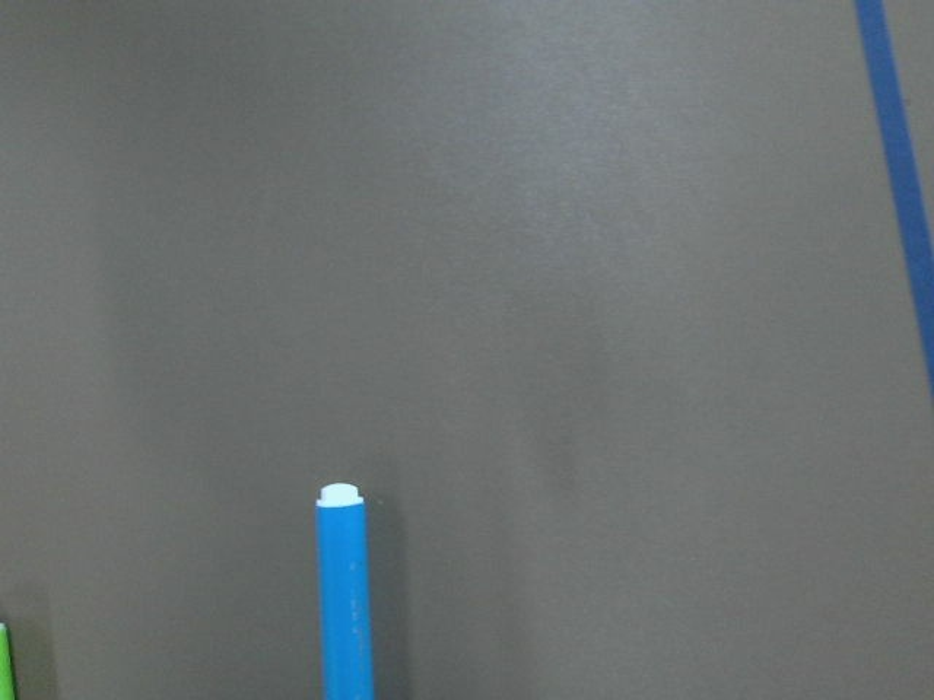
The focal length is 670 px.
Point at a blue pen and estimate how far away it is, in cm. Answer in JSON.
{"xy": [342, 568], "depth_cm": 21.5}
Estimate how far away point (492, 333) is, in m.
0.234
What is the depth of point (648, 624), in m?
0.221
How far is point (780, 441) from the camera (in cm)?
22.7
